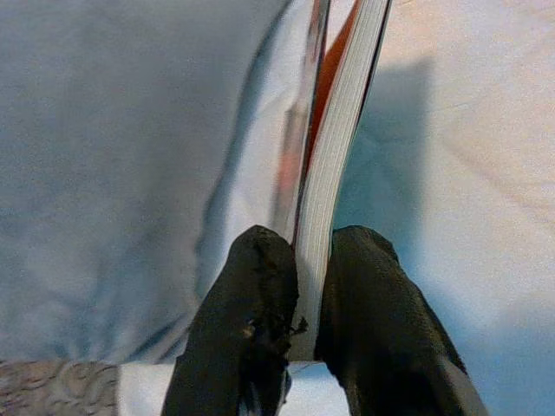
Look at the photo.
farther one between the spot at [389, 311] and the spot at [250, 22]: The spot at [250, 22]
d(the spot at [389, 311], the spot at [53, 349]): 22 centimeters
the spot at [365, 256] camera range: 7 centimeters
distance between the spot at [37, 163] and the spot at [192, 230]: 12 centimeters
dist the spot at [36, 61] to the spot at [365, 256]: 25 centimeters
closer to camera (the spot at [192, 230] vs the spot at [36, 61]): The spot at [36, 61]
